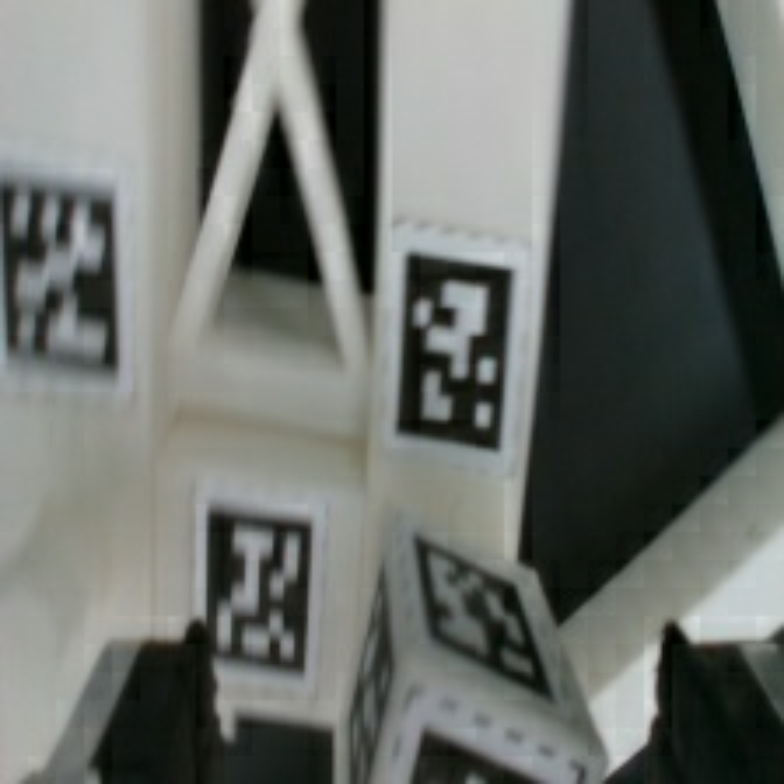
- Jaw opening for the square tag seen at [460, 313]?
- I'd put it at 2.4 centimetres.
